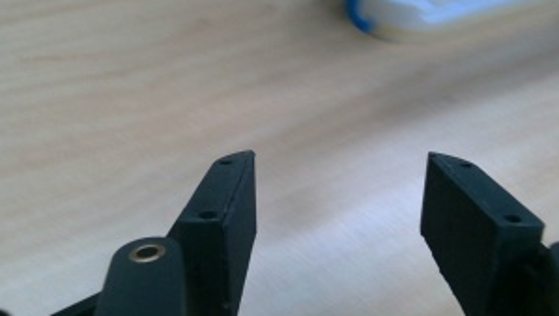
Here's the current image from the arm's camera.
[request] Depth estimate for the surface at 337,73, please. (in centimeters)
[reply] roughly 21.5 centimeters
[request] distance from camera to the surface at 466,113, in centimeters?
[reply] roughly 19.6 centimeters
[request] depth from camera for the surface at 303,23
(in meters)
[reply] roughly 0.245 meters
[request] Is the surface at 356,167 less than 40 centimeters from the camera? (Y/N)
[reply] Y
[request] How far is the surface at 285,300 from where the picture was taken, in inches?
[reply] roughly 5.5 inches
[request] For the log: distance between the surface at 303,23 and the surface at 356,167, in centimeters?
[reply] roughly 11.1 centimeters
